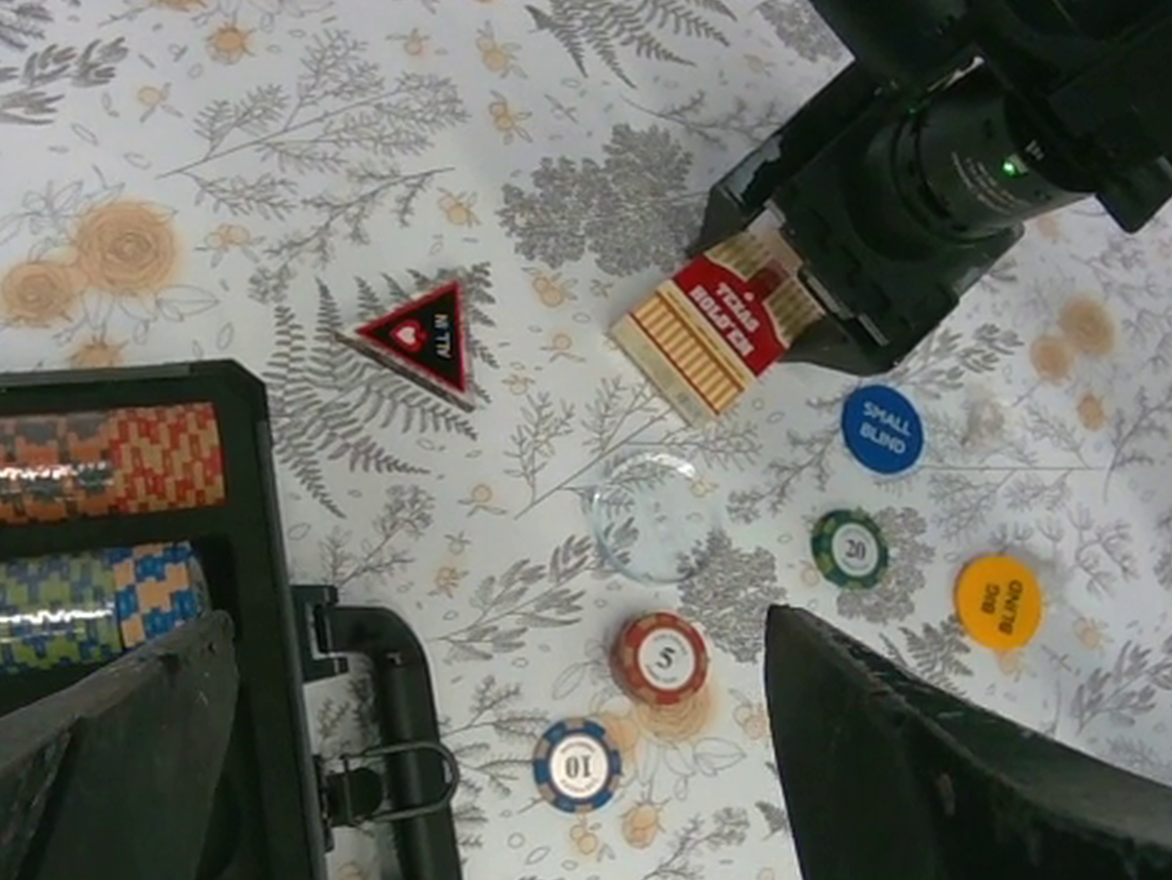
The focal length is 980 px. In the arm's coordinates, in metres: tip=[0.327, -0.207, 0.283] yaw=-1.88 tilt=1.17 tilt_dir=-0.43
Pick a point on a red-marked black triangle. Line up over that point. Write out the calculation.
Red-marked black triangle: pixel (421, 338)
Spot straight below the gripper: (325, 739)
Gap right in the image ≈ 0.033 m
Gap up in the image ≈ 0.177 m
Image right, in the arm's axes = (cos(yaw), sin(yaw)) = (cos(-1.88), sin(-1.88)) = (-0.304, -0.953)
Image up, in the arm's axes = (-sin(yaw), cos(yaw)) = (0.953, -0.304)
Move = gap right × image right + gap up × image up = 0.033 × (-0.304, -0.953) + 0.177 × (0.953, -0.304) = (0.159, -0.085) m
Target = tip + move = (0.327, -0.207) + (0.159, -0.085) = (0.486, -0.292) m
Distance to move = √(0.159² + (-0.085)²) = 0.180 m
Lined up to begin with (within 0.02 m)? 0.180 ≥ 0.02, so no
